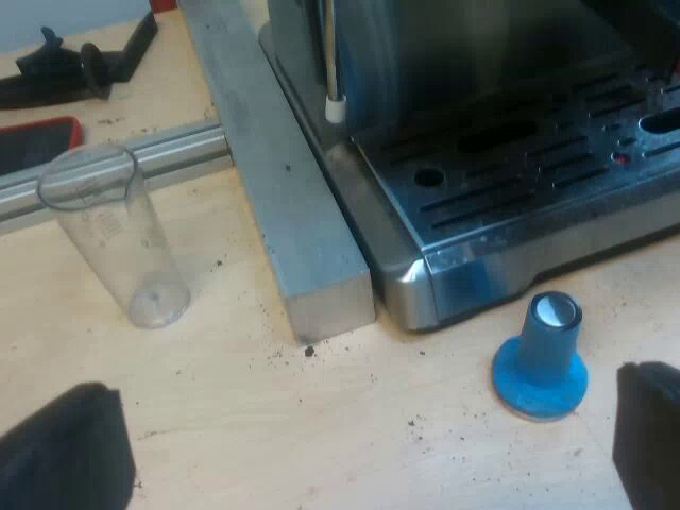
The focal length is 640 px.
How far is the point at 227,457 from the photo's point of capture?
344 millimetres

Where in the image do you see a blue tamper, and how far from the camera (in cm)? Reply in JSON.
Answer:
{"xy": [540, 356], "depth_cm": 32.1}

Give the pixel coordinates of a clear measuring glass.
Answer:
(106, 234)

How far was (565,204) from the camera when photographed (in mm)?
370

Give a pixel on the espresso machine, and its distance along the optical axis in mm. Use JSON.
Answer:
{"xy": [510, 159], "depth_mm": 398}

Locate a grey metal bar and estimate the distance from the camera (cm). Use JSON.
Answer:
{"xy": [276, 170], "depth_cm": 41.6}

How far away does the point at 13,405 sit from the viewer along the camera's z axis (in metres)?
0.381

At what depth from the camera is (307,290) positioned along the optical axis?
351 mm

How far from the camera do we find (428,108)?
0.432 meters

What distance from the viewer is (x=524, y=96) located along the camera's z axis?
43.6 cm

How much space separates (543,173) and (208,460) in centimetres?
25.2

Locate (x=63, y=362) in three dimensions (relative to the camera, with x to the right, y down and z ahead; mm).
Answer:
(-175, 56, 398)

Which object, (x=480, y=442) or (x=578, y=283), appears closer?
(x=480, y=442)

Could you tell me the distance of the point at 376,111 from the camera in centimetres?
41.8

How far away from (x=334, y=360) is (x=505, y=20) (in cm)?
23.7

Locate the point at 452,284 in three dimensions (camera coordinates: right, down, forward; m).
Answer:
(0.058, 0.007, 0.359)

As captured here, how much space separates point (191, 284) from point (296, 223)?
0.094 metres

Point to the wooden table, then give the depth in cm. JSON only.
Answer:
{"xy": [319, 425], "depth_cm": 35.1}

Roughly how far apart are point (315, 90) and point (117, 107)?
0.799ft

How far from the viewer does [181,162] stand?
488 mm

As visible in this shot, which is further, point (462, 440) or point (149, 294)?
point (149, 294)
